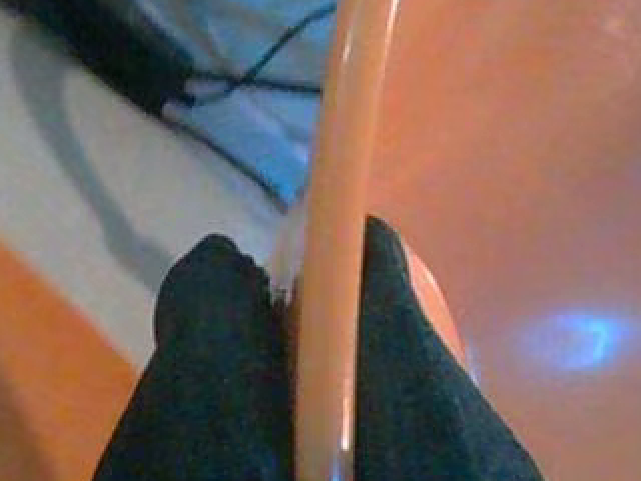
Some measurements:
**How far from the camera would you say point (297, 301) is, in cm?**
Approximately 6.9 cm.

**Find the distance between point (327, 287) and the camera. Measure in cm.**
Around 6.7 cm.

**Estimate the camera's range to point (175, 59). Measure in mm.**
Roughly 459 mm.

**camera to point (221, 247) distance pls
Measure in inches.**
It's roughly 3.5 in from the lens.

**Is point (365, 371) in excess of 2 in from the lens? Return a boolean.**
True

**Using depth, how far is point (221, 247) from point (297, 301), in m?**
The distance is about 0.022 m.

